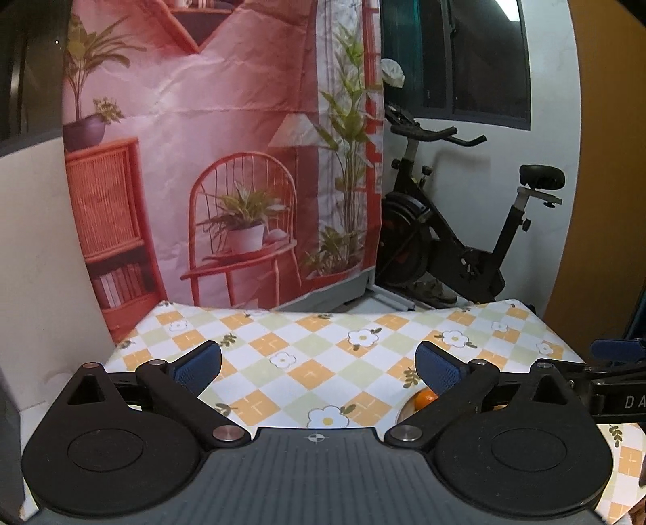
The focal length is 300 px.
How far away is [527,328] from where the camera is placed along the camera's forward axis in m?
0.53

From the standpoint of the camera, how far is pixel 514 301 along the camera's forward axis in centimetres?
64.7

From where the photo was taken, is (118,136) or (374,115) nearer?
(118,136)

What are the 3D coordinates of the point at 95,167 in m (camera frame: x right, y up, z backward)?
(-0.568, 0.269, -0.583)

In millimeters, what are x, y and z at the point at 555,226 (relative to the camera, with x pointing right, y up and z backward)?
(1117, 218, -1083)

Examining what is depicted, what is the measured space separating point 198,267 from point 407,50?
6.010ft

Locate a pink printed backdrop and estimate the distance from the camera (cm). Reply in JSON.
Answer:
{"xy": [242, 161], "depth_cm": 88.4}

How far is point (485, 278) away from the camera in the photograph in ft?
3.91

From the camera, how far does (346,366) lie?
483 mm

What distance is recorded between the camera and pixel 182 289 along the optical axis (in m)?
0.88

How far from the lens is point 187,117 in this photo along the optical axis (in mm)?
714

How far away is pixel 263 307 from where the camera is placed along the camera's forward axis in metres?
1.13

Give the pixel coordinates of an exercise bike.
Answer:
[452, 261]

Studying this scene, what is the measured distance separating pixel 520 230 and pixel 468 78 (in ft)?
2.87

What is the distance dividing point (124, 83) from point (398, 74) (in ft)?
5.01

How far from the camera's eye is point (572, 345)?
684 mm

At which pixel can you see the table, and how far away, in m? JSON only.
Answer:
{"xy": [323, 335], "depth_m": 0.560}

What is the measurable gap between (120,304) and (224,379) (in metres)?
0.52

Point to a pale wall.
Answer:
(40, 242)

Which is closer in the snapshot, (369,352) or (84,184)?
(369,352)

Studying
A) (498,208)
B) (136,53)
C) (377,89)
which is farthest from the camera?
(498,208)
